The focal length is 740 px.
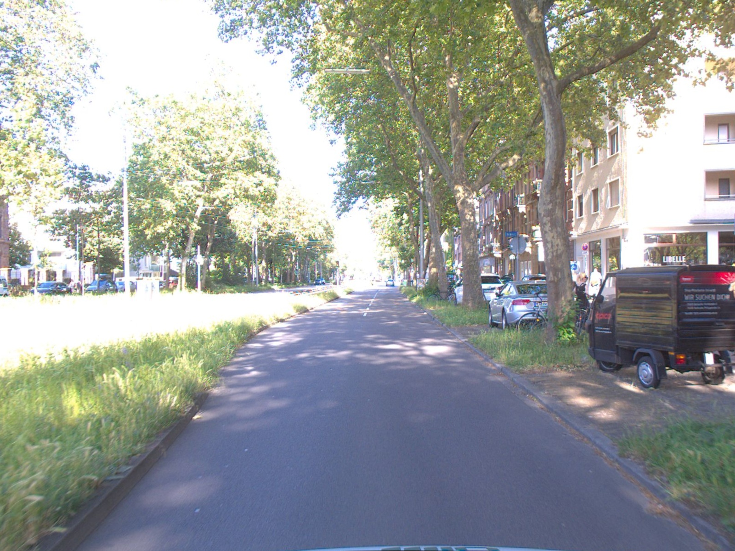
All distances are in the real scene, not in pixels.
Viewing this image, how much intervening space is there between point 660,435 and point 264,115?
235ft

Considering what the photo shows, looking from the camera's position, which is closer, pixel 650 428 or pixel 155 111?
pixel 650 428

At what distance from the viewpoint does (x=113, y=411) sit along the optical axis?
6830mm

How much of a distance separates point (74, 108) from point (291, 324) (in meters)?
34.2

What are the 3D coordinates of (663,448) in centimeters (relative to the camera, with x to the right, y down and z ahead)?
(233, 130, 575)

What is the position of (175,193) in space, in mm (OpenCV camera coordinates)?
(-16275, -6613, 63793)

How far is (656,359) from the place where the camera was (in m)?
9.58

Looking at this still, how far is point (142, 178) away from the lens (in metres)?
63.0

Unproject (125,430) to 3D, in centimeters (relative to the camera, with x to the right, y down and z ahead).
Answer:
(-197, 121, 614)

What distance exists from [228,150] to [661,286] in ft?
199

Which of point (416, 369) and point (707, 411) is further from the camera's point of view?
point (416, 369)

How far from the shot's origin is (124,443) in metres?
6.09

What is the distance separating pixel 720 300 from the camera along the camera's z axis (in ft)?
27.5

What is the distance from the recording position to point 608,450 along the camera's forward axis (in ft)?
21.2

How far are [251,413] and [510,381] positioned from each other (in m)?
4.34

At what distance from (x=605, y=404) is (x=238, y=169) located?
67.3 meters

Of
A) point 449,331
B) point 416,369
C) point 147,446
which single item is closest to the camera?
point 147,446

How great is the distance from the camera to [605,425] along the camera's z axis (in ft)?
23.7

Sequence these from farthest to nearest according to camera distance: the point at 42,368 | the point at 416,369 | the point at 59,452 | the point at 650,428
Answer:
the point at 416,369 > the point at 42,368 > the point at 650,428 > the point at 59,452

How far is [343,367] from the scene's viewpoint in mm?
12554

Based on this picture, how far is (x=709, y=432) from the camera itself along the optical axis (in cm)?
560

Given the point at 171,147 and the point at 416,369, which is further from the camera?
the point at 171,147

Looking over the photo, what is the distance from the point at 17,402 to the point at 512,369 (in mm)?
7172
